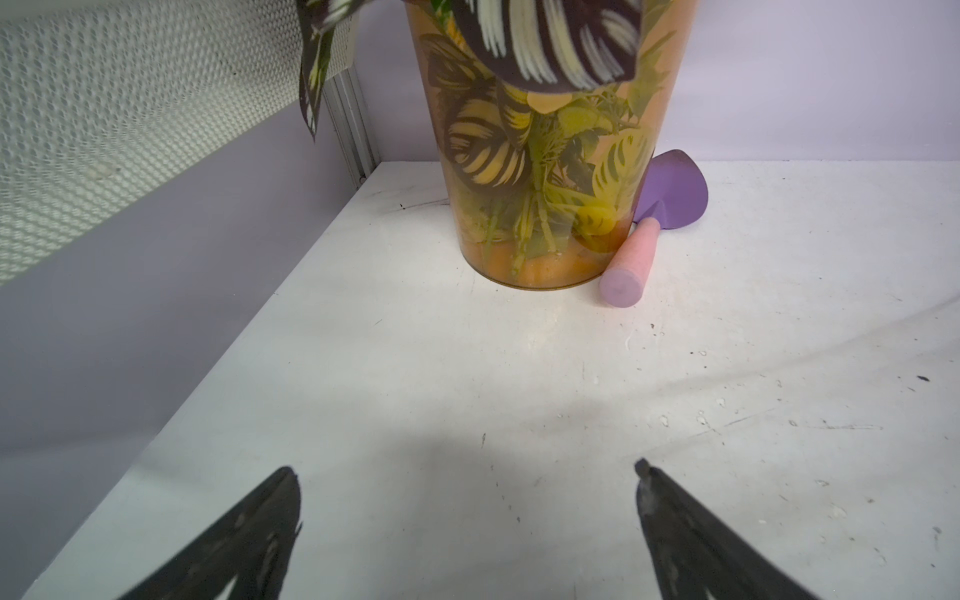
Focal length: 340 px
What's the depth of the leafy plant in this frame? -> Along the camera's viewing axis, the leafy plant is 20.3 centimetres out.
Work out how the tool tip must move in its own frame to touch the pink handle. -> Getting the fingertips onto the pink handle requires moving 10.5 centimetres to the right, 0.8 centimetres up and 14.7 centimetres forward.
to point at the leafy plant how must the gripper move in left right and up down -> The horizontal and vertical correction to target the leafy plant is 4.0 centimetres to the right and 5.9 centimetres up.
